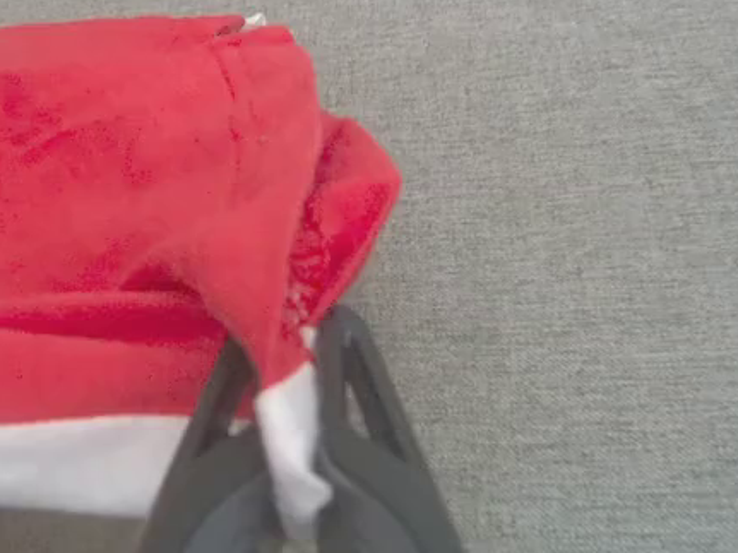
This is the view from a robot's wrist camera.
(1) So which is further, the spot at pixel (564, 387) or the spot at pixel (4, 11)?
Solution: spot at pixel (4, 11)
(2) How far back from the lens is the spot at pixel (141, 53) (cm)? Digits only.
Solution: 22
(3) What distance separates the spot at pixel (107, 77) from the camera (cm)? Digits only.
Solution: 21
(4) The spot at pixel (673, 507) and the spot at pixel (0, 192): which one is nearer to the camera?
Solution: spot at pixel (673, 507)
(5) Not the pixel distance, the real one: how far is the spot at pixel (720, 285) from the spot at pixel (4, 11) (cm)? Digits only.
Solution: 24
